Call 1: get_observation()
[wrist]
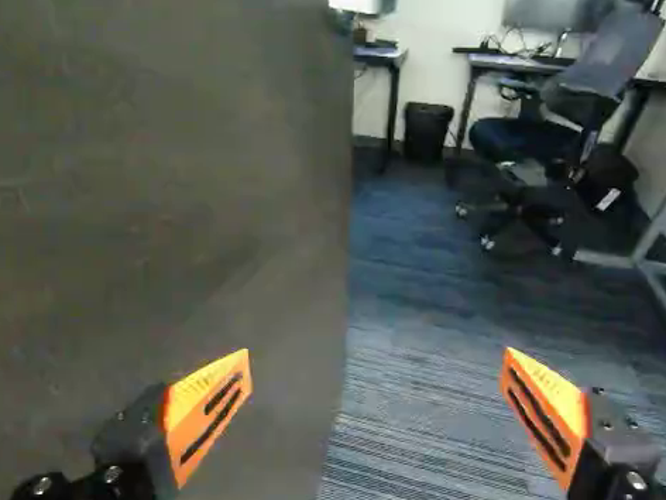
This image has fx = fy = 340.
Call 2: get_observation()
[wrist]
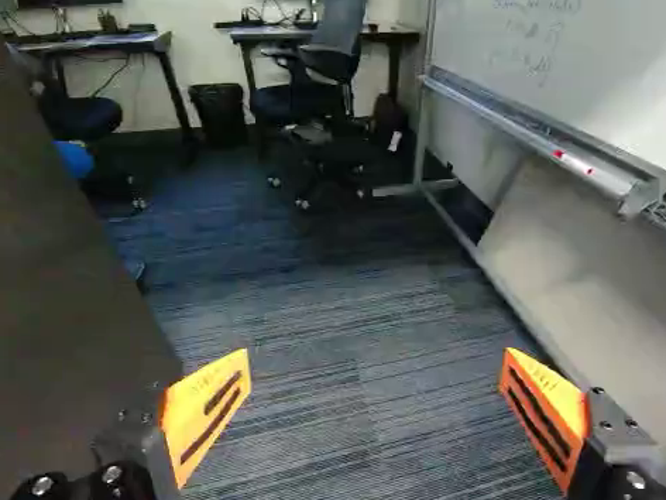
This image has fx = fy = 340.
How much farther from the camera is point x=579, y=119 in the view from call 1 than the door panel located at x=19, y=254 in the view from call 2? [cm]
91 cm
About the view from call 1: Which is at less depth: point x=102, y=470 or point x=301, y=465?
point x=102, y=470
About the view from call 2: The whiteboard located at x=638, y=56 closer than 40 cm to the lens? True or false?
false
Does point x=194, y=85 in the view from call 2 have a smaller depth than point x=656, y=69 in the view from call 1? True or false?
false
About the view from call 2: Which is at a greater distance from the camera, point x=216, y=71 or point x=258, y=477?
point x=216, y=71
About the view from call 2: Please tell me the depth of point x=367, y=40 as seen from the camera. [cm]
242 cm
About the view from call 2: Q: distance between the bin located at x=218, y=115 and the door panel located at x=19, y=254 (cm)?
243 cm
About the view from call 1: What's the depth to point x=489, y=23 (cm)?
231 cm
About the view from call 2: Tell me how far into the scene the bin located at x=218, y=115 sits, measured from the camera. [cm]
274 cm
